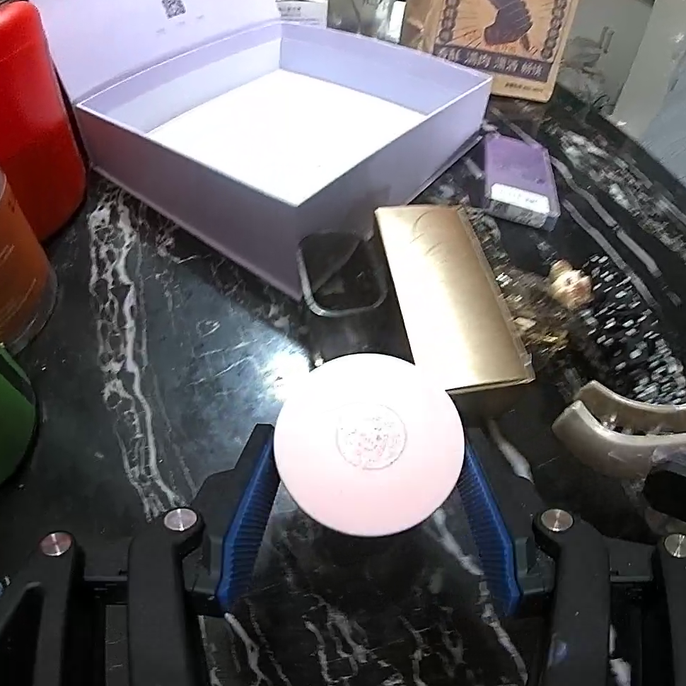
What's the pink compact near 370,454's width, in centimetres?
Looks like 4.8 centimetres.
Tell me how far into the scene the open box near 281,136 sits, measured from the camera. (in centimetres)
It's 30.2 centimetres away.
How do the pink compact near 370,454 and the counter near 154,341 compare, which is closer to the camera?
The nearer one is the pink compact.
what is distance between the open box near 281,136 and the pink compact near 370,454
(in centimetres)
Straight line: 27.0 centimetres.
